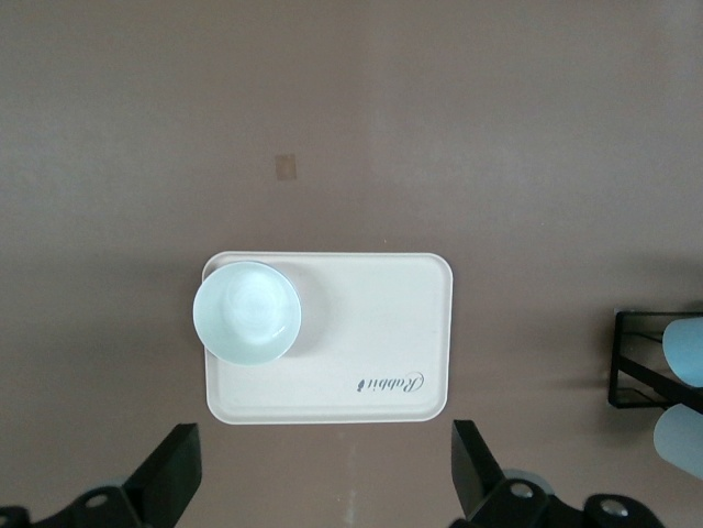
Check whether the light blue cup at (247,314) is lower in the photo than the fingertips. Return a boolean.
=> False.
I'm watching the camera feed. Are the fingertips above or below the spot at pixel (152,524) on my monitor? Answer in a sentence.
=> In the image, the fingertips are above the spot at pixel (152,524).
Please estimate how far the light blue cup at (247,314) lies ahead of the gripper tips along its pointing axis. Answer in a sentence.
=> The forward distance from the fingertips along the gripper's pointing direction to the light blue cup at (247,314) is 0.348 m.
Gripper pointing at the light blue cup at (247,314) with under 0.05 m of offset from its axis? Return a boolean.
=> false
